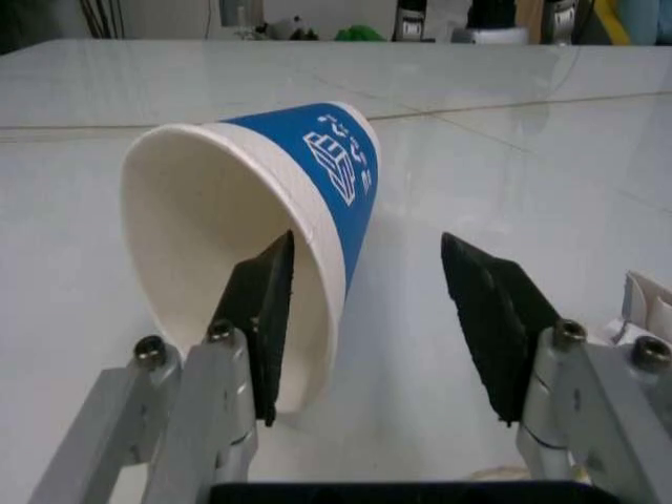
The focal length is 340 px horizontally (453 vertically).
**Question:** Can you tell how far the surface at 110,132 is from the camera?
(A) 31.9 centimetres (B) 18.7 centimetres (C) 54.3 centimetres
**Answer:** A

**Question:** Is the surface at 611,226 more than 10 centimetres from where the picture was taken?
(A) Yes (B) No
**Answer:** A

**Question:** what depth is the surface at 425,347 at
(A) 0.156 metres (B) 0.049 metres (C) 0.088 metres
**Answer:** A

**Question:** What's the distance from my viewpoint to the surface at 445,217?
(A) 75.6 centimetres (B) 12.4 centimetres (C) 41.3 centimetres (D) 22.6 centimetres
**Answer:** D

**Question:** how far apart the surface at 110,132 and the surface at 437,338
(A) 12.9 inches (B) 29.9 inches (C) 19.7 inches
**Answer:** A

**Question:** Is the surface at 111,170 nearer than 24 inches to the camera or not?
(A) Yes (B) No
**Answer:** A

